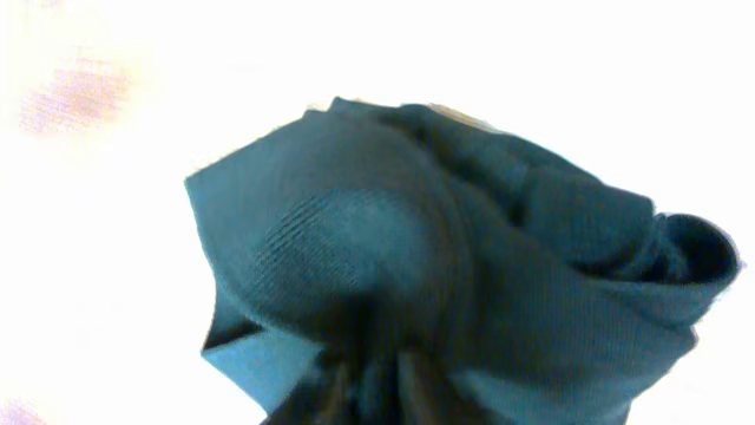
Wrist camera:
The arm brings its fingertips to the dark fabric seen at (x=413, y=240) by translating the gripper 11 millimeters to the right, 21 millimeters up and 18 millimeters forward.
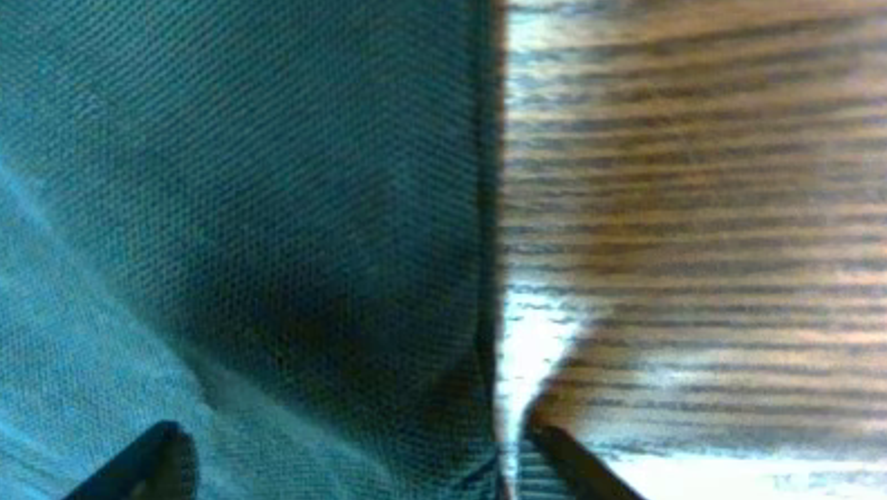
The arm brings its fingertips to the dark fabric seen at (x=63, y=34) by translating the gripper 34 millimeters to the left, 53 millimeters up and 12 millimeters forward.
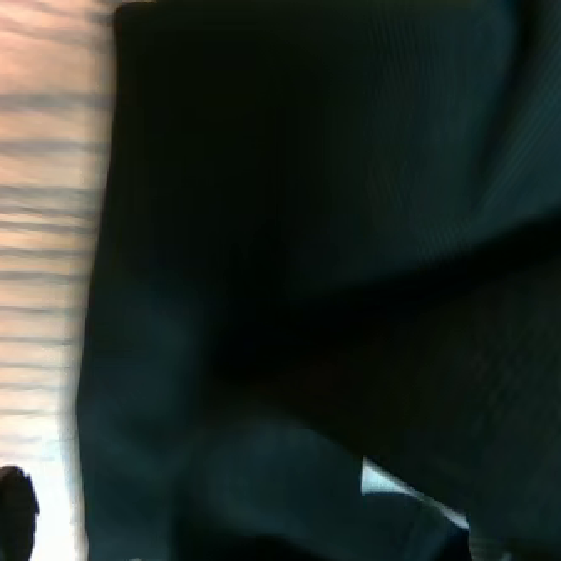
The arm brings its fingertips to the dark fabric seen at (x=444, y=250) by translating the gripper 46 millimeters to the right, 28 millimeters up and 50 millimeters forward.
